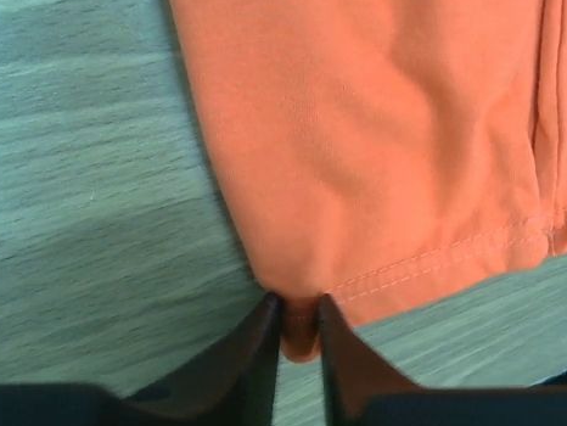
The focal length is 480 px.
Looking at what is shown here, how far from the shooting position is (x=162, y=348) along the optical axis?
0.143 metres

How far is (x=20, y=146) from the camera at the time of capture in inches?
4.41

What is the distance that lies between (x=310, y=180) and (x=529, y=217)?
9.0cm

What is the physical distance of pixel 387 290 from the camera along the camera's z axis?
0.517 ft

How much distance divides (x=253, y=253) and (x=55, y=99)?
0.205ft

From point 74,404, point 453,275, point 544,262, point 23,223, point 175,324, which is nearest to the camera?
point 74,404

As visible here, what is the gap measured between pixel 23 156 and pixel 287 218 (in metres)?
0.066

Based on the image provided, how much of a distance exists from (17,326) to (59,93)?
6.1cm

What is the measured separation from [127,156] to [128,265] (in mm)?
30

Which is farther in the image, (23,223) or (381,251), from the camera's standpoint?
(381,251)

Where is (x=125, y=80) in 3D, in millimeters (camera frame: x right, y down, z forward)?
(-36, -30, 115)

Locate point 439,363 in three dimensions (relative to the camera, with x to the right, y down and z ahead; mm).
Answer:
(65, 63, 191)

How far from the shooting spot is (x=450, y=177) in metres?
0.151

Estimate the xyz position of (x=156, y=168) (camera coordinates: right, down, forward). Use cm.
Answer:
(-3.2, -1.1, 12.4)

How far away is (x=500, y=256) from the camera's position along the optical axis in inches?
6.70

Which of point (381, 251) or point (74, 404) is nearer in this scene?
point (74, 404)

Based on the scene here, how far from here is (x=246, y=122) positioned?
12.4 cm

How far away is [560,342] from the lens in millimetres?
217

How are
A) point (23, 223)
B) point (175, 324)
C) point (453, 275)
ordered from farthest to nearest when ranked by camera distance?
point (453, 275) → point (175, 324) → point (23, 223)

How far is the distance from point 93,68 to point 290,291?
79mm

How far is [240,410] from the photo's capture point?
72 mm

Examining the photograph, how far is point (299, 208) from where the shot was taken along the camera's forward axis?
0.443ft

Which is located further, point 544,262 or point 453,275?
point 544,262
